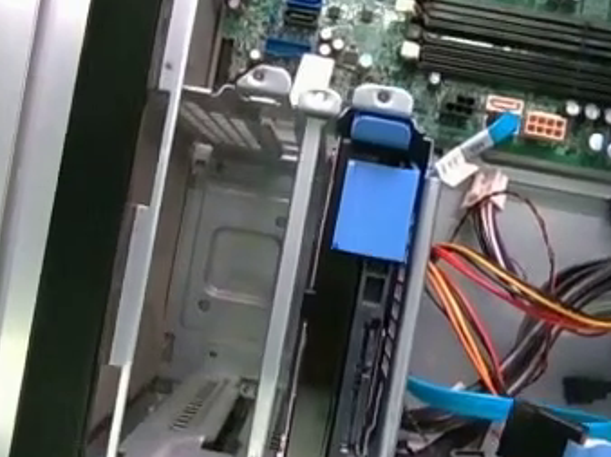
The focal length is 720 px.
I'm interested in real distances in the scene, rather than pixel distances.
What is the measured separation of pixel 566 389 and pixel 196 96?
9.75 inches

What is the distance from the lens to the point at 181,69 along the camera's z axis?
197 mm

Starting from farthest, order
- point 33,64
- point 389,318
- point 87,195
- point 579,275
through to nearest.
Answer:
point 33,64 → point 579,275 → point 389,318 → point 87,195

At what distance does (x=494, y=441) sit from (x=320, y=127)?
0.157 meters

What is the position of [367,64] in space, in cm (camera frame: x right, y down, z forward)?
(3.0, -7.8, 34.0)

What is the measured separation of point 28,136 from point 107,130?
0.663 feet

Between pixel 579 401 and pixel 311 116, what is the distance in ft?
0.767

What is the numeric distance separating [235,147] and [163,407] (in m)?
0.132

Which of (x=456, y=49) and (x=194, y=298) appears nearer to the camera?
(x=456, y=49)

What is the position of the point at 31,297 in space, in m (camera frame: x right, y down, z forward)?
(-0.141, 0.036, 0.371)

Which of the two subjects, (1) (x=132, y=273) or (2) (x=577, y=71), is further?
(2) (x=577, y=71)

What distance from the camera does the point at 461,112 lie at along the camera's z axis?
1.100 ft

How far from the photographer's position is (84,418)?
192 mm

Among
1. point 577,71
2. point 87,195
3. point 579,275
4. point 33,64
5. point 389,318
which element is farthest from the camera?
point 33,64

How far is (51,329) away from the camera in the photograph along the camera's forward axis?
0.191 metres

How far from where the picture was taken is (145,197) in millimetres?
197

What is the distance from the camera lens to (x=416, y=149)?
21.4 cm

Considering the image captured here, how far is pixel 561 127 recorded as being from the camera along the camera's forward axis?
336 millimetres

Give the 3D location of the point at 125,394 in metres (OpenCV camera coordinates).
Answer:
(-0.050, 0.046, 0.198)

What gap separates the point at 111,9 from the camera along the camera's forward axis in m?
0.192

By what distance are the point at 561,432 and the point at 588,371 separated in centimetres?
22.8

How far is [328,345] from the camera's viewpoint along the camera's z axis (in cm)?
21.0
